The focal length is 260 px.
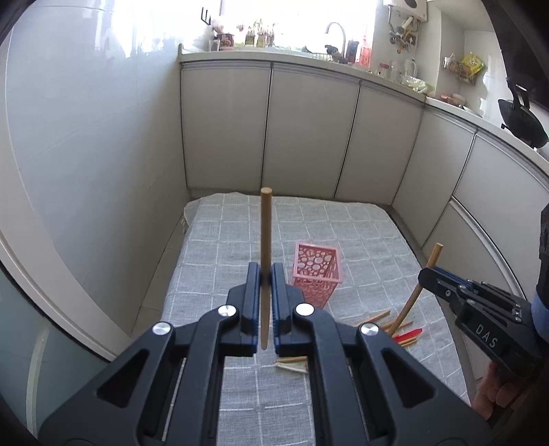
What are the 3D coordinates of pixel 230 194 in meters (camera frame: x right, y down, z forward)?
(-0.096, -0.059, 0.610)

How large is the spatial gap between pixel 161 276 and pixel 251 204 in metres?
0.449

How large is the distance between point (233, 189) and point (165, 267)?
510 millimetres

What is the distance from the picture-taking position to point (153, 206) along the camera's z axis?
689 millimetres

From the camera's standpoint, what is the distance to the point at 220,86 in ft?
2.461

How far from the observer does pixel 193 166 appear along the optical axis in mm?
976

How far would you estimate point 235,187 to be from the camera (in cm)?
104.7

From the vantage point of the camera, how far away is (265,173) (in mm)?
1002

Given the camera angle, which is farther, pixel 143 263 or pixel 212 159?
pixel 212 159

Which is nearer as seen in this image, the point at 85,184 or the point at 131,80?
the point at 85,184

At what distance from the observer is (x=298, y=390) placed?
0.224 metres

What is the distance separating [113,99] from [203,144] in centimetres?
55.1

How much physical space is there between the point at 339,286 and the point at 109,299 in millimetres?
562

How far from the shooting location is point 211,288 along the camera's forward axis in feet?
1.181

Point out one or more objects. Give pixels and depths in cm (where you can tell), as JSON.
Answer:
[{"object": "tap", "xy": [344, 42], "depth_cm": 87.7}, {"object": "grey checked cloth", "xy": [359, 234], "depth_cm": 51.9}, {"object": "basket", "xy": [317, 271]}, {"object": "counter", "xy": [275, 56], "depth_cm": 66.4}]

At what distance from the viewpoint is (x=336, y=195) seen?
3.525 feet

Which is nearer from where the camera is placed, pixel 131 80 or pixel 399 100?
pixel 131 80

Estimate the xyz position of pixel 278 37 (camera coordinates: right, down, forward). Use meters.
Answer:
(0.099, -1.157, 1.020)
